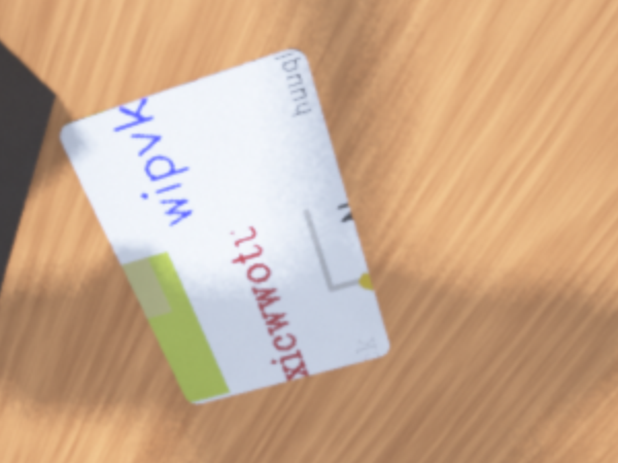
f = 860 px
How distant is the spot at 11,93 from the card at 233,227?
They're about 6.1 cm apart.

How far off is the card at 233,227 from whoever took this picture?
Approximately 19.5 cm.

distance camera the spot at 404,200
Roughly 19.8 cm from the viewpoint.

